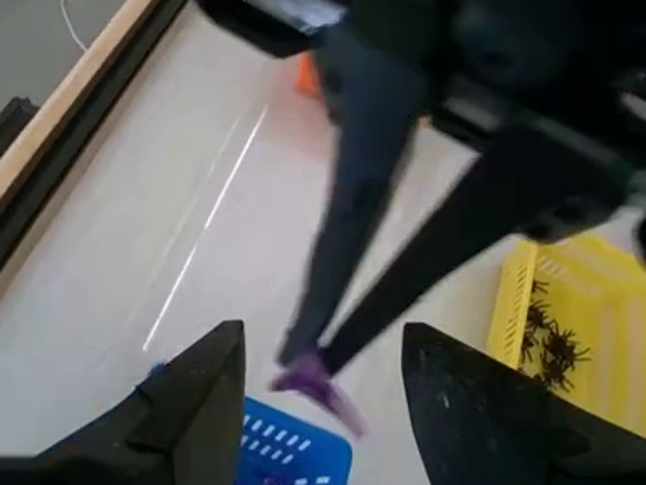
direction to move the blue basket at (292,474) to reach the yellow basket at (604,297), left or right: right
best vertical move in the frame to get closer to the blue basket at (292,474): down
The yellow basket at (604,297) is the target; the vertical direction the blue basket at (292,474) needs to travel in the image is up.
